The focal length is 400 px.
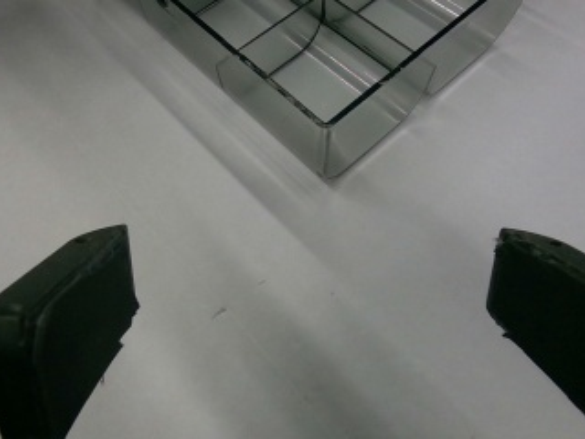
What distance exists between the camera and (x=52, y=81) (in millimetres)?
193

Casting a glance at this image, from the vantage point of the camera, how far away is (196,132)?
177 millimetres

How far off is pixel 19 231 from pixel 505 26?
234mm

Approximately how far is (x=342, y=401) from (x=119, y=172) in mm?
128

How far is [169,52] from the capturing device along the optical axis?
19.7 cm

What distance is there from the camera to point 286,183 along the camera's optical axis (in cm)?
16.5

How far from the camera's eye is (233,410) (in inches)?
5.17

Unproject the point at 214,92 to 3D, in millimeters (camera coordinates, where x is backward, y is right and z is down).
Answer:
(-185, -37, -60)

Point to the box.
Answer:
(329, 117)

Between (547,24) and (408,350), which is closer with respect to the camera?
(408,350)

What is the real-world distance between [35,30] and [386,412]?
24.9 cm

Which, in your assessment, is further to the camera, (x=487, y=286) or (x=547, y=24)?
(x=547, y=24)

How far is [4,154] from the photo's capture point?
176mm

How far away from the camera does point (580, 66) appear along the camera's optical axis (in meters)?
0.185

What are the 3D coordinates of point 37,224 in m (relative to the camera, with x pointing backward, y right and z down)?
(-0.161, -0.107, 0.002)

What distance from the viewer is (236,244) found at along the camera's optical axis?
15.5 cm

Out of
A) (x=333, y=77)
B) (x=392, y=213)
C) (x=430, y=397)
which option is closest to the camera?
(x=430, y=397)

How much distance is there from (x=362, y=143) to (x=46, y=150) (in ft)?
0.462
